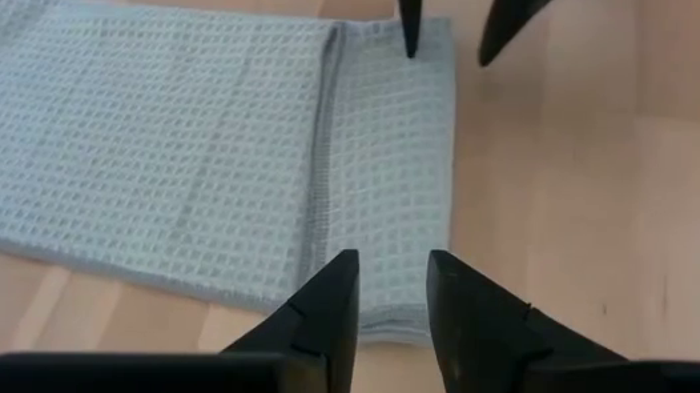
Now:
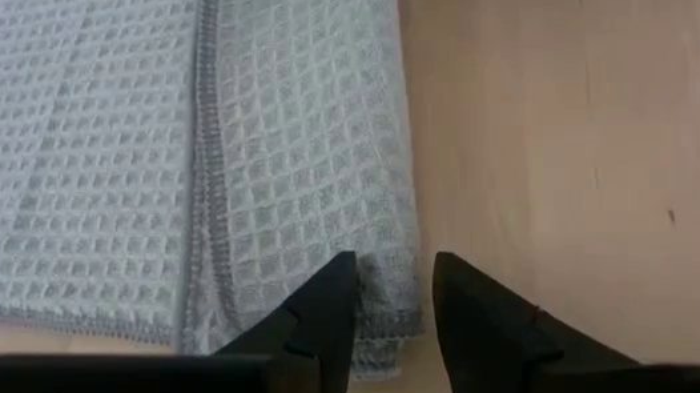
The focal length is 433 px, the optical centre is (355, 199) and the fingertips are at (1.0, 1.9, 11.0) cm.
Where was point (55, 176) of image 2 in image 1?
[207, 194]
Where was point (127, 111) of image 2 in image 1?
[263, 159]
